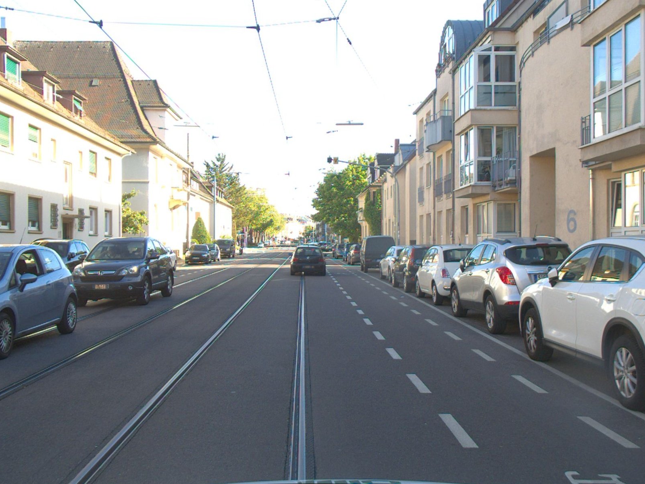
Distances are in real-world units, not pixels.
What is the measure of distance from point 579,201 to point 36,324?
13.8 m

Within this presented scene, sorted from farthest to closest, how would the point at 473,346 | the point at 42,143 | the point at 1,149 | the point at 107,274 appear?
1. the point at 42,143
2. the point at 1,149
3. the point at 107,274
4. the point at 473,346

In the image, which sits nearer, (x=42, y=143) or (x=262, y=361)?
(x=262, y=361)

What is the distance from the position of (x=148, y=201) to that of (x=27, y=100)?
74.3 ft

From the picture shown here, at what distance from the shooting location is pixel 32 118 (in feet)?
88.4

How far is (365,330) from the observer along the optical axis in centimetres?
1174

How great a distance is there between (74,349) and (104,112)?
43690 millimetres

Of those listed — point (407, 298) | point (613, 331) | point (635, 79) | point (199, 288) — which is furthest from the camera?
point (199, 288)

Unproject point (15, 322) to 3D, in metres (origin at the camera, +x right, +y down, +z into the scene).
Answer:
(-4.23, 1.06, 8.94)

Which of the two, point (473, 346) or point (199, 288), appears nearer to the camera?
point (473, 346)

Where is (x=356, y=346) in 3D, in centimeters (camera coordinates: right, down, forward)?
(52, 150, 984)

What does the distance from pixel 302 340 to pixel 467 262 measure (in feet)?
16.5

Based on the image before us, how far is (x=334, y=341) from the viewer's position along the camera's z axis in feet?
33.8

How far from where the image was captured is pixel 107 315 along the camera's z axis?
44.3 feet

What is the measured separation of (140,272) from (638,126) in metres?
11.3

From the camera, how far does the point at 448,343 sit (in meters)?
10.4

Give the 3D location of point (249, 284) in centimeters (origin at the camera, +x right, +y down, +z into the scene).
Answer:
(-264, 147, 2346)

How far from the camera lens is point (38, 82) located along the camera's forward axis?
30.4 m

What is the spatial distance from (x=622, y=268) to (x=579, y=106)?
1183 centimetres

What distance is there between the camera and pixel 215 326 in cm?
1187

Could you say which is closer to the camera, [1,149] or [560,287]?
[560,287]

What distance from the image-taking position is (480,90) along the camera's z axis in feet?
81.5

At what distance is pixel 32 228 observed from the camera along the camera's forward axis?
27.4 meters
